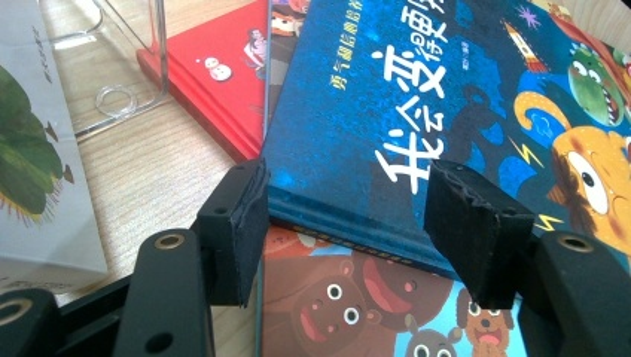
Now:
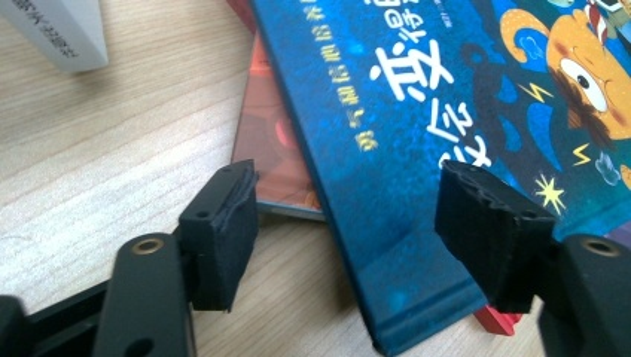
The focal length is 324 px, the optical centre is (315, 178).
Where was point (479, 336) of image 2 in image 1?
out of view
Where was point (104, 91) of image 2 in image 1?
hidden
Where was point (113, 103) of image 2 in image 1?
hidden
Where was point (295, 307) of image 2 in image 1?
out of view
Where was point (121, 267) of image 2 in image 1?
on the gripper
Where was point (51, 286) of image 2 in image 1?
out of view
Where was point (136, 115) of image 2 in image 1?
hidden
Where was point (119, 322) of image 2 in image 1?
on the gripper
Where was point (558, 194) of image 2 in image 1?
hidden
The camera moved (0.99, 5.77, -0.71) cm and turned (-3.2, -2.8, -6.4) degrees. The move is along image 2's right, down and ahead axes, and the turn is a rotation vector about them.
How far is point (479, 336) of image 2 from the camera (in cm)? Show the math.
Same point in image 1: out of view, so can't triangulate
Depth: about 14.0 cm
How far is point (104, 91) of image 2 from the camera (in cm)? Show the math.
Same point in image 1: hidden, so can't triangulate
Depth: about 12.0 cm
